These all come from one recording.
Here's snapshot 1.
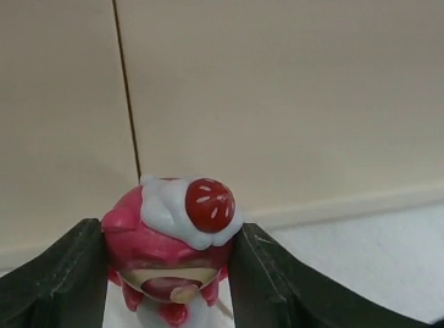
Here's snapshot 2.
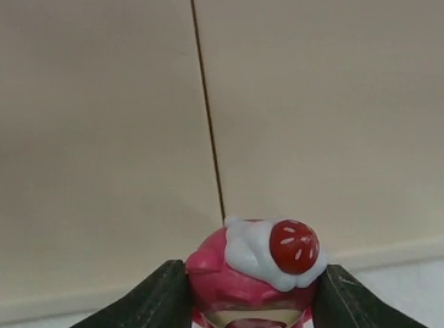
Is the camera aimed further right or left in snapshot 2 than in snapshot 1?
Left.
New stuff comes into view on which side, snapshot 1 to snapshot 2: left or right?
Left.
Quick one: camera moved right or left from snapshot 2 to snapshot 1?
Right.
